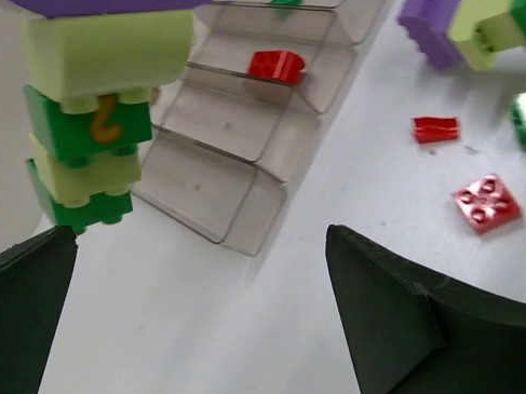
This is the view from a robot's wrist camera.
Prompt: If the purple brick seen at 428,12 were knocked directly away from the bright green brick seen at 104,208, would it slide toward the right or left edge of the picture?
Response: right

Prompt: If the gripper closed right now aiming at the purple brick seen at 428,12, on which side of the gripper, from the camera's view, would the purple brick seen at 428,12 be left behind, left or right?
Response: right

